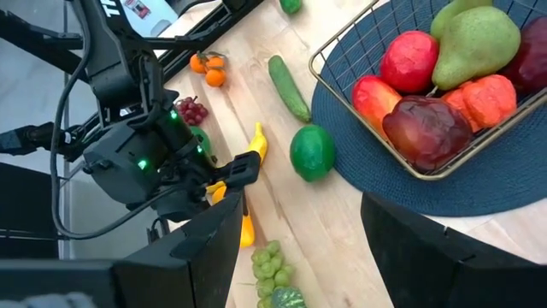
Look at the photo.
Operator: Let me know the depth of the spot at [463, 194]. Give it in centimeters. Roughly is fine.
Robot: 35 centimeters
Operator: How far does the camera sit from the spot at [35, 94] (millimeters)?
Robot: 3056 millimeters
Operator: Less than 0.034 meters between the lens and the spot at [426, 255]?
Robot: no
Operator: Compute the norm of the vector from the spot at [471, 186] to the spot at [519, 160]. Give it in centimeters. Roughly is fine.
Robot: 6 centimeters
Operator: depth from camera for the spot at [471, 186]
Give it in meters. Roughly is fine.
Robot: 0.35 meters
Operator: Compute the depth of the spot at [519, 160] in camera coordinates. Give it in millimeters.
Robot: 333 millimeters
